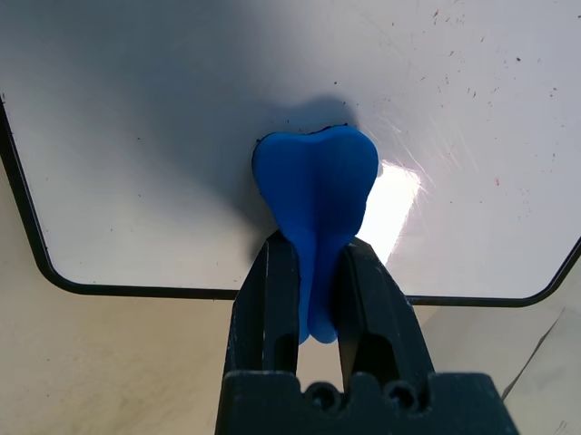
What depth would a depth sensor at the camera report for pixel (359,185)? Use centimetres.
10.3 centimetres
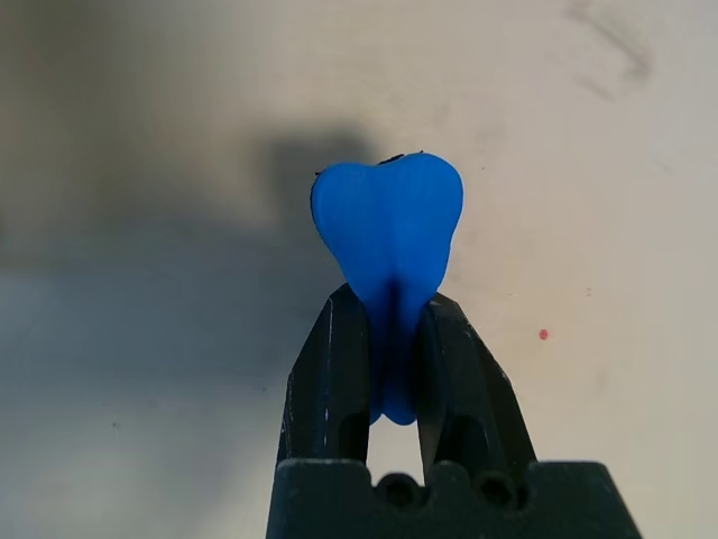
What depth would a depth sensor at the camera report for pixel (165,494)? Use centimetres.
14.5 centimetres
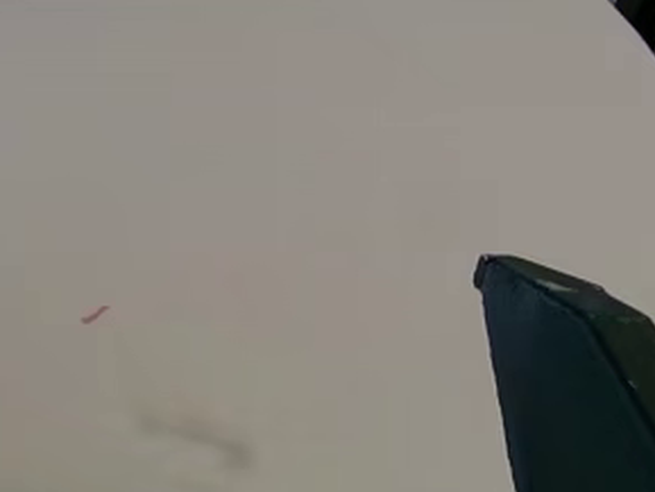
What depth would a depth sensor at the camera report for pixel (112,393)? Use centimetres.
22.1 centimetres
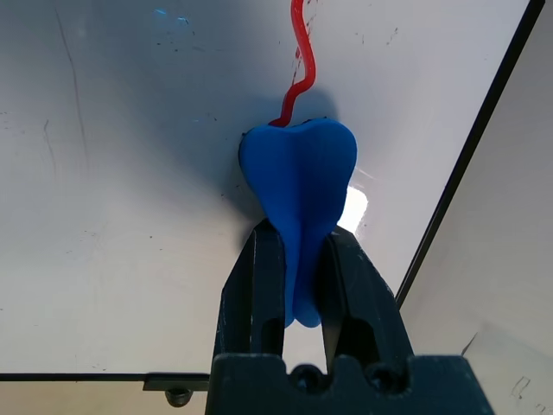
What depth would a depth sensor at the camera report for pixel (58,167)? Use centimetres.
11.5 centimetres
